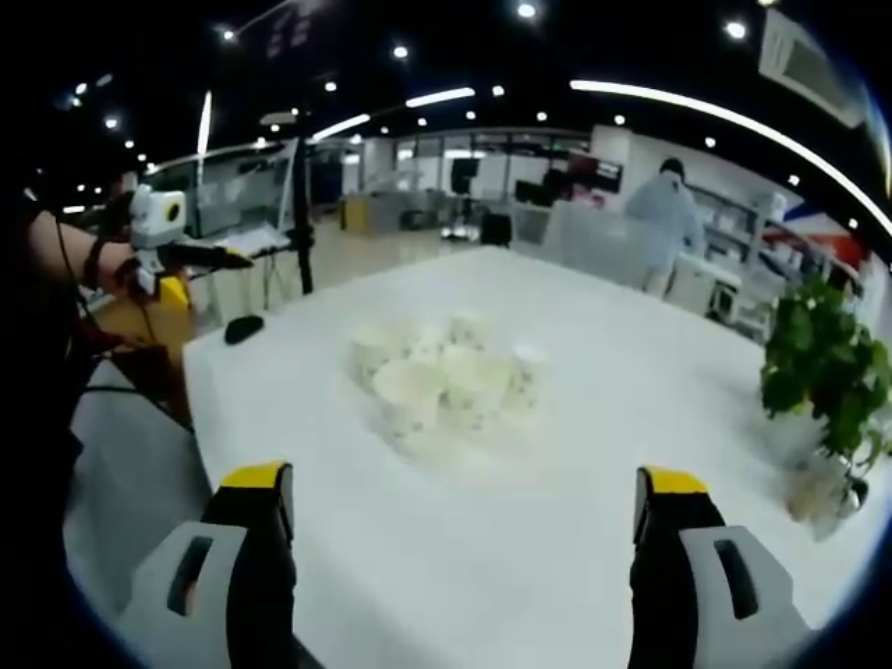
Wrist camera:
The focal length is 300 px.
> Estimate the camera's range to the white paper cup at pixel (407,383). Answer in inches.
12 in
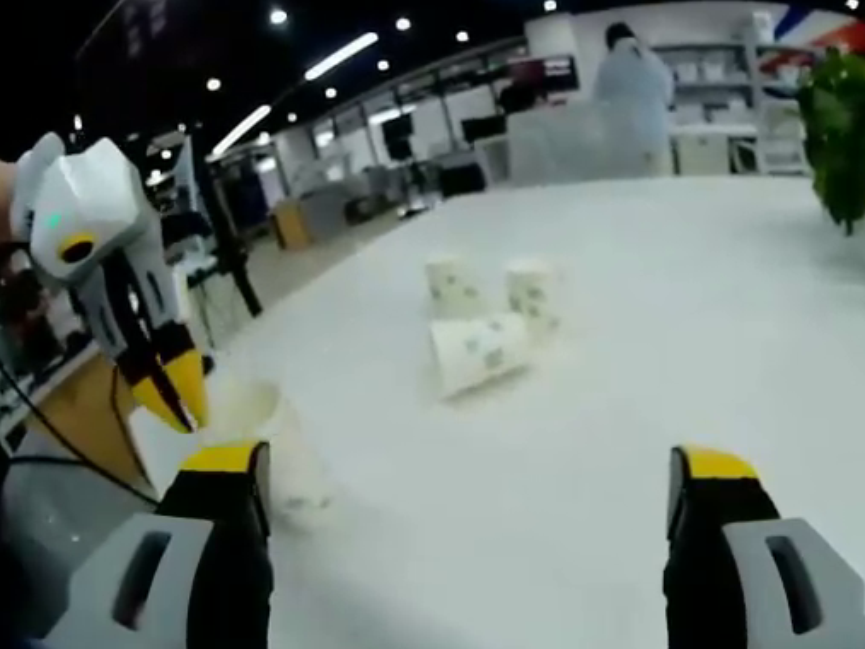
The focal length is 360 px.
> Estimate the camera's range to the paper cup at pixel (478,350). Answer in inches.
12 in
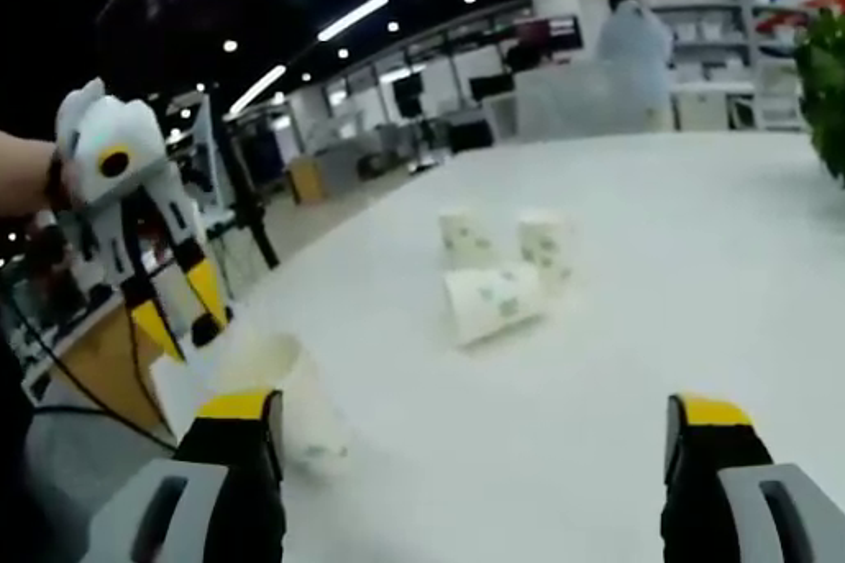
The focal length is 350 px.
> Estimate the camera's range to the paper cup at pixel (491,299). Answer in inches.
12 in
